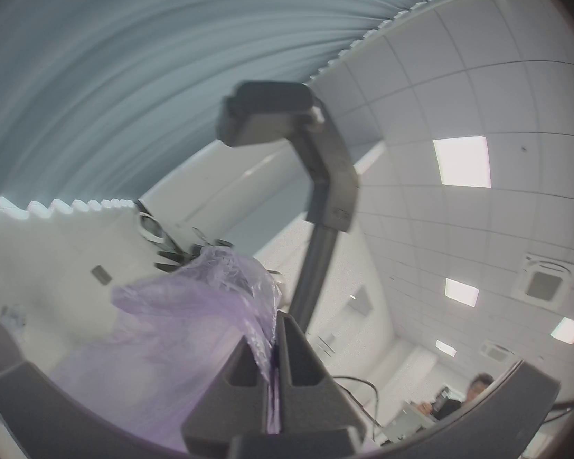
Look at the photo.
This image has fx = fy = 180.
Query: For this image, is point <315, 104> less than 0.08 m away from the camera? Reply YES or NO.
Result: NO
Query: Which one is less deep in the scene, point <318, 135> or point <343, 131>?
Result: point <318, 135>
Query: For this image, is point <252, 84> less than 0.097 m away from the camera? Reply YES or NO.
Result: NO
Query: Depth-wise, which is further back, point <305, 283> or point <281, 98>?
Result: point <305, 283>
